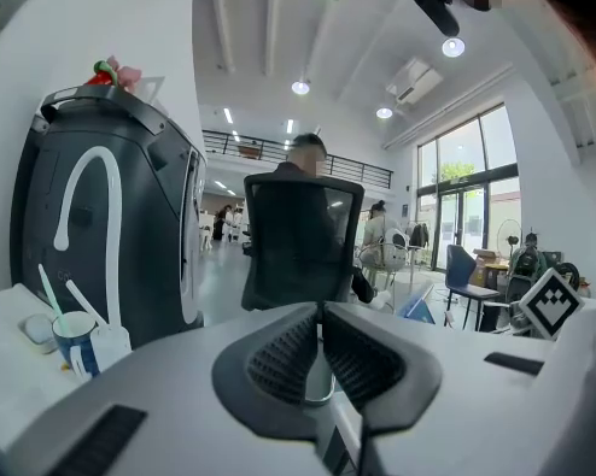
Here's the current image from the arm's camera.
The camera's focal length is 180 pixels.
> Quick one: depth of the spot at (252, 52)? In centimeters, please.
About 407.3 centimeters.
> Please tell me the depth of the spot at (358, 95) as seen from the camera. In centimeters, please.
Somewhere near 518.0 centimeters.
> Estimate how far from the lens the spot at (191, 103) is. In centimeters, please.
The spot at (191, 103) sits about 232.9 centimeters away.
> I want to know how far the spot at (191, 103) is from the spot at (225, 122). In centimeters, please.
About 424.9 centimeters.
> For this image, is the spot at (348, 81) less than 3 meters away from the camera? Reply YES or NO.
NO
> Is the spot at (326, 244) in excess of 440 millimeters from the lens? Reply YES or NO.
YES
